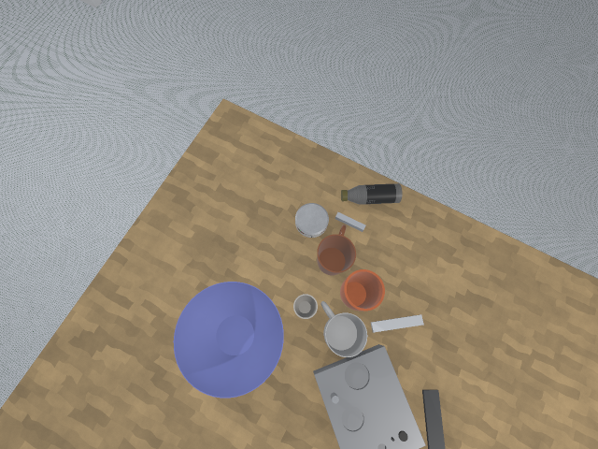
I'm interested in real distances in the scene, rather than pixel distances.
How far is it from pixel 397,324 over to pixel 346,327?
Approx. 12.2 cm
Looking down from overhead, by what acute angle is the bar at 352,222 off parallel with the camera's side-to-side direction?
Approx. 27 deg
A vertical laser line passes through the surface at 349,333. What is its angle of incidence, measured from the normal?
Approx. 0 deg
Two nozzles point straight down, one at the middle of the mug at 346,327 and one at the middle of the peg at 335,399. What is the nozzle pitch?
Approx. 12.8 cm
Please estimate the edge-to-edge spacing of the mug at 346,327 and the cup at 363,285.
Approx. 1.0 cm
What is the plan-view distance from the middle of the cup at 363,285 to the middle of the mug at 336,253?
Approx. 9.7 cm
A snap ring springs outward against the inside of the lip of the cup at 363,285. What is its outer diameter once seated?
Approx. 7.5 cm
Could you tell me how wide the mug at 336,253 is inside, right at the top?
Approx. 8.2 cm
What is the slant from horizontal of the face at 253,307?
Approx. 43 deg
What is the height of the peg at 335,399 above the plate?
Approx. 2.9 cm
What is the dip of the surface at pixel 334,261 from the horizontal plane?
Approx. 0 deg
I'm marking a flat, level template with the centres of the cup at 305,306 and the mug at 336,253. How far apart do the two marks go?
Approx. 13.3 cm
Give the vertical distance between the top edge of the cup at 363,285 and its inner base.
Approx. 11.9 cm
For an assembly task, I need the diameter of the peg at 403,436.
Approx. 1.8 cm
